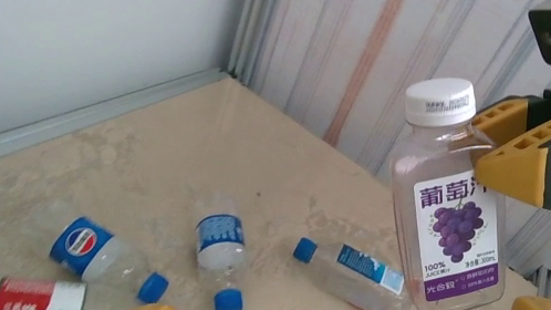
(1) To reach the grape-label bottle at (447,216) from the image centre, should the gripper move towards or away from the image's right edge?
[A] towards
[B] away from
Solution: [A]
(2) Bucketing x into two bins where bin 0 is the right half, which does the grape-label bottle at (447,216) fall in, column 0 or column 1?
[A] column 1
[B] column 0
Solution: [B]
